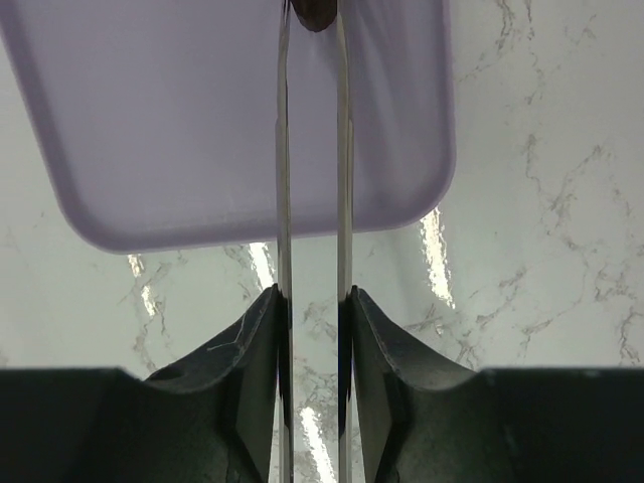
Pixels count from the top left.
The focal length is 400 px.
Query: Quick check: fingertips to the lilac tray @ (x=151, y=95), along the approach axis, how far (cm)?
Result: 11.7
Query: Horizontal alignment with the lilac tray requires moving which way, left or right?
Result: left
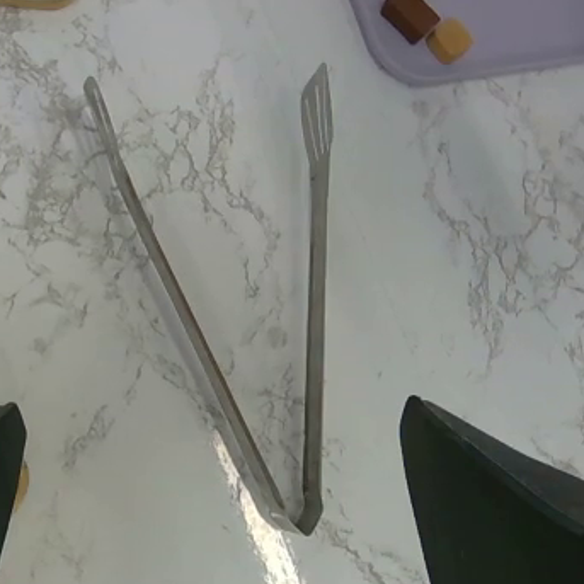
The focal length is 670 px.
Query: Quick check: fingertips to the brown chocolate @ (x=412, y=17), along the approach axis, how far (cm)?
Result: 36.3
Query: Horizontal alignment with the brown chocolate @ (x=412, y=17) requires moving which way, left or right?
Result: right
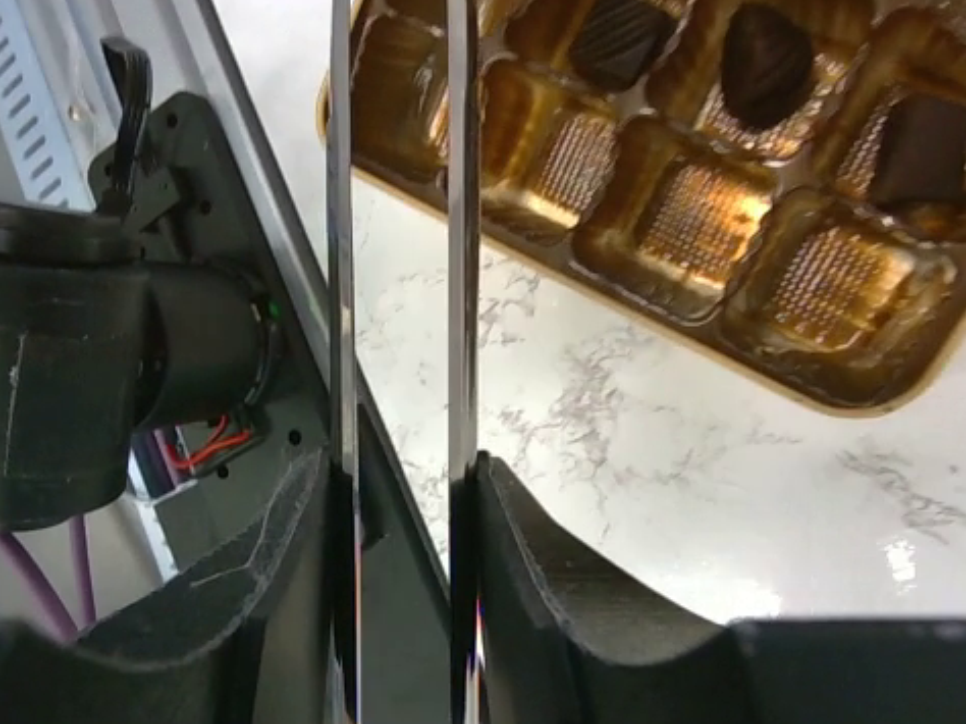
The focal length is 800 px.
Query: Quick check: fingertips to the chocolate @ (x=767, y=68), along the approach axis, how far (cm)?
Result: 11.0
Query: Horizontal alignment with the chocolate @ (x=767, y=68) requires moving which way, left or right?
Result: right
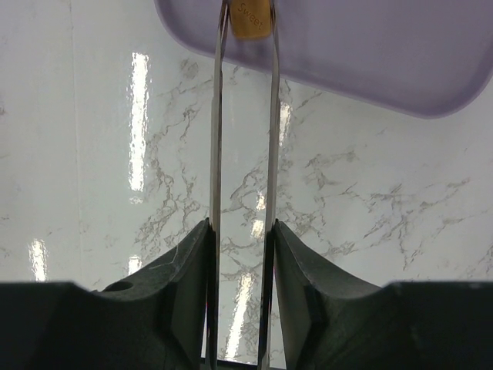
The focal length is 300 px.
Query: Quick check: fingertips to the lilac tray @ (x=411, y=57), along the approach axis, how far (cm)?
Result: 11.3
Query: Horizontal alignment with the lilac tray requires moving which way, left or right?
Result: right
